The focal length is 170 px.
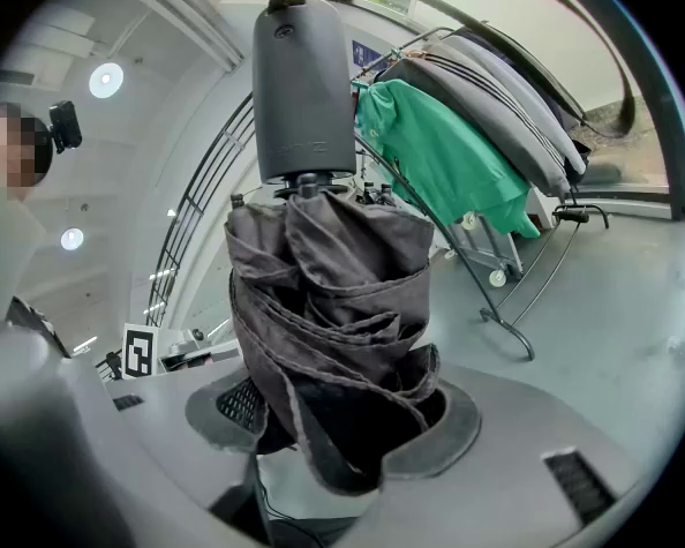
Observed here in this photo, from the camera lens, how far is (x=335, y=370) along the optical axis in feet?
0.218

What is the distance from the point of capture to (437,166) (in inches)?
21.42

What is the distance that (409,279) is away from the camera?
7.6cm

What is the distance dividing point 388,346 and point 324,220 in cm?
5.9

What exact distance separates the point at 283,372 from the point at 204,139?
138.86 inches

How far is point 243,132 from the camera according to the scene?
6.314 feet

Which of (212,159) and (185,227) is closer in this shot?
(212,159)

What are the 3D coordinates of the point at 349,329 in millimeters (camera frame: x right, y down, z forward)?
(3, 22, 68)

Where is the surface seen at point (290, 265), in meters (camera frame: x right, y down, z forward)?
(-0.021, -0.003, 0.069)

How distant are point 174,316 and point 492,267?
17.736ft

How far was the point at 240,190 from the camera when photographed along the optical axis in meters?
2.038

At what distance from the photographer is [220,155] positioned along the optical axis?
2053 millimetres

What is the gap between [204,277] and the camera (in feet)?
8.321

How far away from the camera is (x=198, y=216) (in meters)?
2.382

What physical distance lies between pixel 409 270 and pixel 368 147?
722 mm

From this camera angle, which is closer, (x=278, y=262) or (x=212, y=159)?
(x=278, y=262)

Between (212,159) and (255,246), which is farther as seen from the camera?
(212,159)

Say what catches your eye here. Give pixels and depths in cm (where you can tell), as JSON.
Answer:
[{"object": "umbrella", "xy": [321, 312], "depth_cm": 6.9}, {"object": "coat rack", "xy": [490, 315]}]
